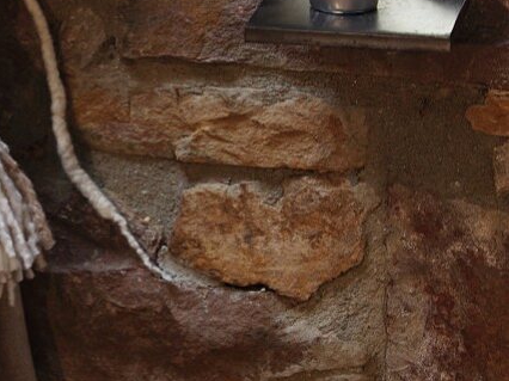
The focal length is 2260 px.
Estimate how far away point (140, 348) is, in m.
1.314
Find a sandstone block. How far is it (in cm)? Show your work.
Position in the image: (181, 337)
Edge pixels: (30, 321), (367, 356)
Apparent size = sqrt((367 - 30)**2 + (356 - 321)**2) = 339 px
Physical size ~ 19.6 cm
Distance from the camera = focal length * physical size / apparent size = 2260 * 19.6 / 339 = 130.7 cm
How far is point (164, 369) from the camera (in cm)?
131.3
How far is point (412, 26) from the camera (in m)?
1.155
